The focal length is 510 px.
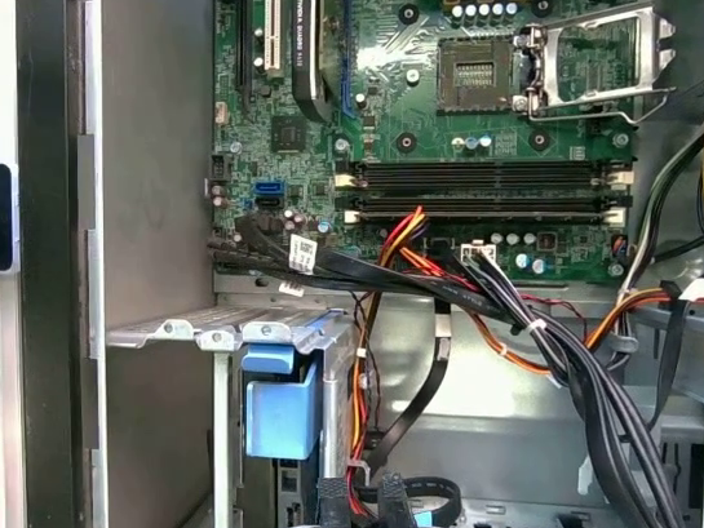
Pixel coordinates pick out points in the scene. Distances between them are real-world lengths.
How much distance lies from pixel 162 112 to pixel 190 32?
0.06 metres

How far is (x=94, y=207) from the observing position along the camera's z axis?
170 millimetres

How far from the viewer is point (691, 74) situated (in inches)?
9.85

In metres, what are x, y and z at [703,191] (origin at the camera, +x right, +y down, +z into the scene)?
(0.180, -0.037, 0.271)

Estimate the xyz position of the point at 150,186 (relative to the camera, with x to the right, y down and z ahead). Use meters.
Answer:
(-0.099, -0.038, 0.248)

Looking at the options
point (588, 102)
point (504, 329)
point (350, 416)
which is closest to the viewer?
point (350, 416)

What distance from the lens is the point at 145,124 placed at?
0.24 meters

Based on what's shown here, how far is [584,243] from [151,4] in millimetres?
260

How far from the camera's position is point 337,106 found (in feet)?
0.96

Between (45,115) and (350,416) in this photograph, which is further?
(350,416)

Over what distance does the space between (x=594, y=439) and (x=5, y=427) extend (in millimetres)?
390

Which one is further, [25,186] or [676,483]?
[676,483]

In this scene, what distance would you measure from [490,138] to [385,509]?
0.737 ft

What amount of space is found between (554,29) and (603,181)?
8.8 centimetres

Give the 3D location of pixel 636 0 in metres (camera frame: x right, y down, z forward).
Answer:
(0.155, -0.144, 0.291)

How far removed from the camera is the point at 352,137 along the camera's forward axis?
0.31 meters

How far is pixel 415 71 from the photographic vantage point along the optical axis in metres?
0.30

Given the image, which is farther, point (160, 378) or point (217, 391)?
point (160, 378)

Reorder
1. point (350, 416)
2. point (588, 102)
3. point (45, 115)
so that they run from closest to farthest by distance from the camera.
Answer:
1. point (45, 115)
2. point (350, 416)
3. point (588, 102)

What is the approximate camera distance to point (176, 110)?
27.6cm

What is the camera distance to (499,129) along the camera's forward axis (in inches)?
11.87

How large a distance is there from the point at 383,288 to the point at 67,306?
0.444 feet

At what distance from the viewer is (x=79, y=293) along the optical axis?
169mm
